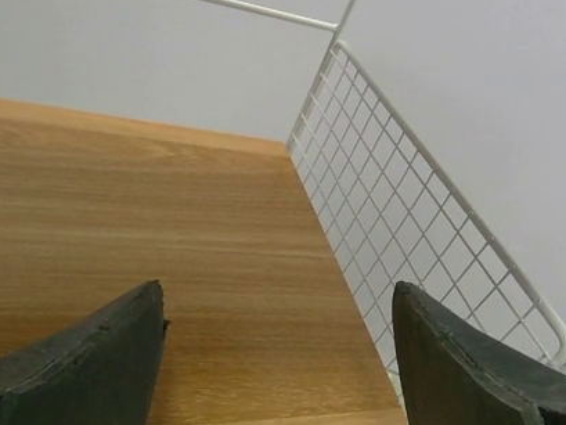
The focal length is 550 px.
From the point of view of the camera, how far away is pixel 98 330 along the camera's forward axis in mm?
105

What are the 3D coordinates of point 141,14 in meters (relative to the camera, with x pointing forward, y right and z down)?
(0.246, -0.063, -0.088)

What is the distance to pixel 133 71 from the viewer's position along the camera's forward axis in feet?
0.860

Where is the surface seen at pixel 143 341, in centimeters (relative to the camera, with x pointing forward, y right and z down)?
(13.0, -3.3, 3.1)

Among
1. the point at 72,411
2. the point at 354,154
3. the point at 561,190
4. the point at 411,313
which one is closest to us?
the point at 72,411

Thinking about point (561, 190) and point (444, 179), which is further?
point (444, 179)

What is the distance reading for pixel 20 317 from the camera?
17.1 centimetres

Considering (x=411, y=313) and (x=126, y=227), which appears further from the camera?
(x=126, y=227)

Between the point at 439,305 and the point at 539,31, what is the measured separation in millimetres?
98

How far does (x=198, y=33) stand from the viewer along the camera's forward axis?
0.846ft

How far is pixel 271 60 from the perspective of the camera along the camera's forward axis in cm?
27.7

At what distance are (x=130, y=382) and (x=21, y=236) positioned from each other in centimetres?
10.1

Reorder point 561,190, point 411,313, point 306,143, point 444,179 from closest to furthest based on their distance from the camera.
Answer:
point 411,313 → point 561,190 → point 444,179 → point 306,143

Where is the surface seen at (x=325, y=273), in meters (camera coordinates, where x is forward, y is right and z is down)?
(0.238, 0.019, 0.027)

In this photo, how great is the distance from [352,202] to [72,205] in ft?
0.390

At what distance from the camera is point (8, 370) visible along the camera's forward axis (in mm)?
86

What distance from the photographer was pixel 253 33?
0.265 meters

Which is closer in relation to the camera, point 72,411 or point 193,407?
point 72,411

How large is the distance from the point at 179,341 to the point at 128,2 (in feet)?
0.493

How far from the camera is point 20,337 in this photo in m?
0.166

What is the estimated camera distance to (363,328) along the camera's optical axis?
0.719 feet

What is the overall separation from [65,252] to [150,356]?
0.080 m

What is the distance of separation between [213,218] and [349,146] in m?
0.071
